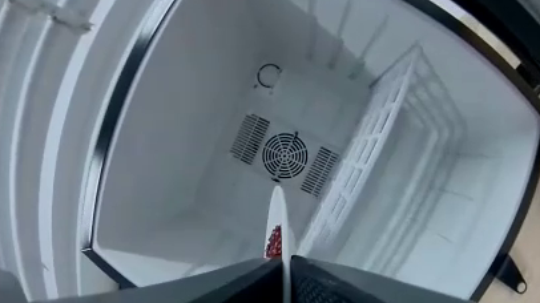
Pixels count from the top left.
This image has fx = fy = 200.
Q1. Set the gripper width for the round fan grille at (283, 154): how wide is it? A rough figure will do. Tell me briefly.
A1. My estimate is 79 mm.

